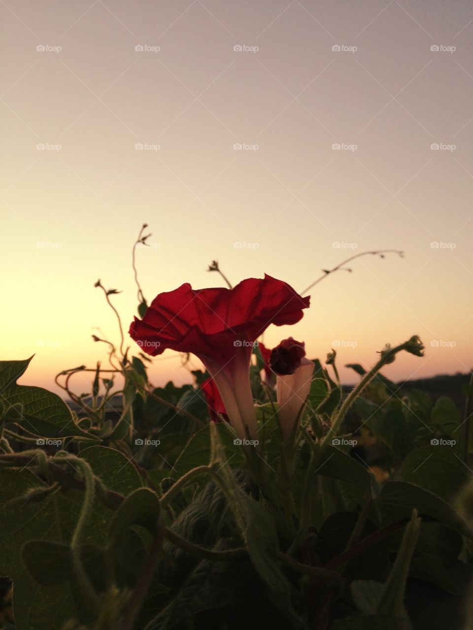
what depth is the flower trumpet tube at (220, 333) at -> Depth: 0.339 m.
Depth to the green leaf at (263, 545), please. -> It's roughly 0.278 m from the lens.
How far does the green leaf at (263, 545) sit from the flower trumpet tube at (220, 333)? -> approx 0.092 m
